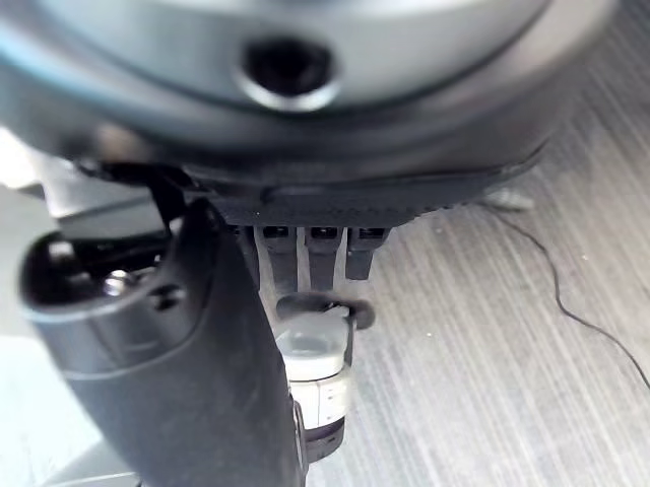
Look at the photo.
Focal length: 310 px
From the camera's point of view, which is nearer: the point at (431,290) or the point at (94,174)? The point at (94,174).
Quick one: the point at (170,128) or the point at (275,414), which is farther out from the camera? The point at (275,414).
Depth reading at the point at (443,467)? Roughly 58.2 cm.
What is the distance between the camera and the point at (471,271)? Roughly 62.5 cm.
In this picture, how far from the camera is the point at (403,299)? Roughly 62.5 cm.
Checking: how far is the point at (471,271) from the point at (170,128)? Roughly 66.9 cm.
